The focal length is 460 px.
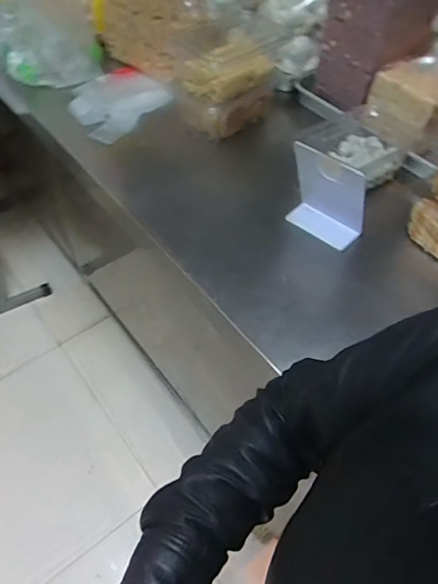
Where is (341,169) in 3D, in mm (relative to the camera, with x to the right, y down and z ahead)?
(166, -166, 622)

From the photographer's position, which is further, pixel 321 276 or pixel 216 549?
pixel 321 276

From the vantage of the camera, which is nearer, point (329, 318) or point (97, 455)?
point (329, 318)

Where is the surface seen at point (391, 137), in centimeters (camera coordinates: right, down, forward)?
(31.2, -28.0, 82.7)

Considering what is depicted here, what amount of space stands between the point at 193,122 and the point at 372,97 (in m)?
0.335

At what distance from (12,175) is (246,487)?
5.569 ft

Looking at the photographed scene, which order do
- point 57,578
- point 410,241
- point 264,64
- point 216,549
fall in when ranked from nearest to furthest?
point 216,549 < point 410,241 < point 264,64 < point 57,578

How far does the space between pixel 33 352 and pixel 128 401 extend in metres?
0.368

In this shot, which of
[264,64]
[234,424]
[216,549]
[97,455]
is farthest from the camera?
[97,455]

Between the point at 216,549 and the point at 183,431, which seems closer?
the point at 216,549

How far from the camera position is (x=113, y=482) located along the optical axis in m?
1.310

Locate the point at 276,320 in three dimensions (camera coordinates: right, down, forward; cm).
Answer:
(8.0, 4.0, 63.9)

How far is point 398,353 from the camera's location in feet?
0.924

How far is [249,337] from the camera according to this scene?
61.1 centimetres

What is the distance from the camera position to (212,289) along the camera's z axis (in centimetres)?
64.7

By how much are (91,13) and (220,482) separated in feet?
3.442

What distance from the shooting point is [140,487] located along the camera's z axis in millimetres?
1295

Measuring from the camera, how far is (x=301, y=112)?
3.183 feet

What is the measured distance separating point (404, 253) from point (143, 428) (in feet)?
3.229

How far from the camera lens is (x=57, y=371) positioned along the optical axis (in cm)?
149.2

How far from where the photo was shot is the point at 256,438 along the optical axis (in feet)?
1.238

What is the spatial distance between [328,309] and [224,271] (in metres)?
0.162

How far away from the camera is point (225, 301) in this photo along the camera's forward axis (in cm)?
63.6
